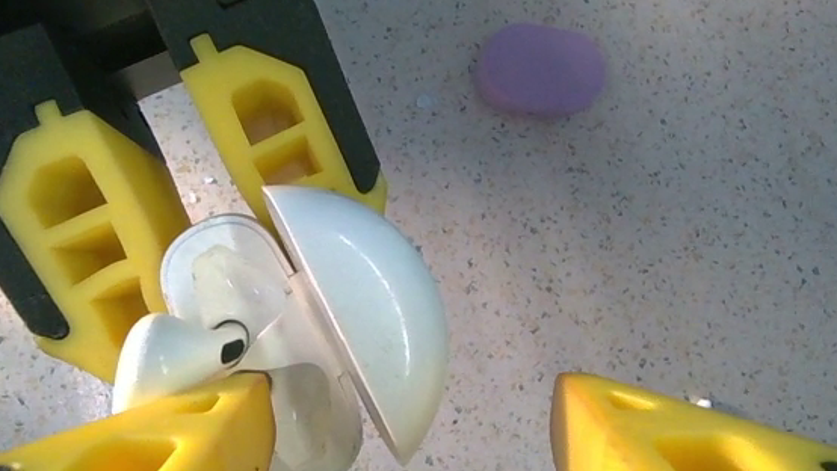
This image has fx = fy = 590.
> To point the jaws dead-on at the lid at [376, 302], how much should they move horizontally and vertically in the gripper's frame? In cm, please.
left: 0.5, up: 2.0
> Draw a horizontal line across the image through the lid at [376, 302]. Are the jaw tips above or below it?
below
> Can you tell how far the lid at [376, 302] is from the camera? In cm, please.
8.4
